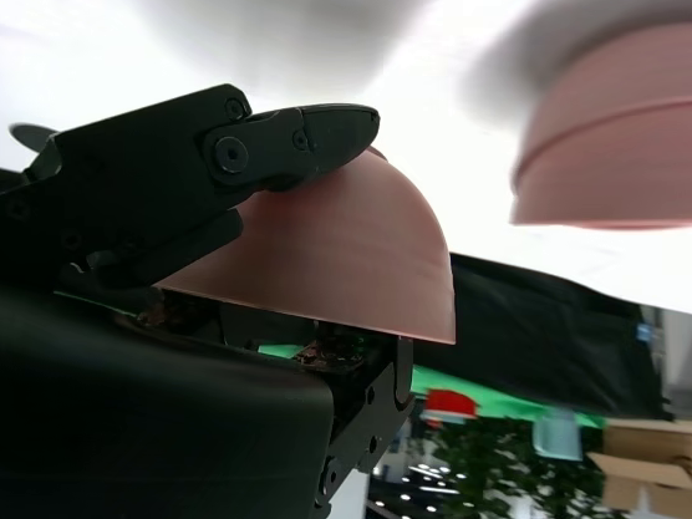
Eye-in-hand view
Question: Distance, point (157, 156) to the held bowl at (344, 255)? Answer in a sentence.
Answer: I'd say 5.8 centimeters.

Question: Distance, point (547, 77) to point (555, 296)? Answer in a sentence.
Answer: I'd say 77.7 centimeters.

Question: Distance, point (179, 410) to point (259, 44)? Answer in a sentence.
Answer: I'd say 22.0 centimeters.

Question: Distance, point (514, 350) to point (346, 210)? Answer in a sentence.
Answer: I'd say 84.1 centimeters.

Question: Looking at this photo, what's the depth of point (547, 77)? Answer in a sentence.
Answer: It's about 24.6 centimeters away.

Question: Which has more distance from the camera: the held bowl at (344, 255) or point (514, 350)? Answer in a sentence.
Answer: Point (514, 350) lies farther out.

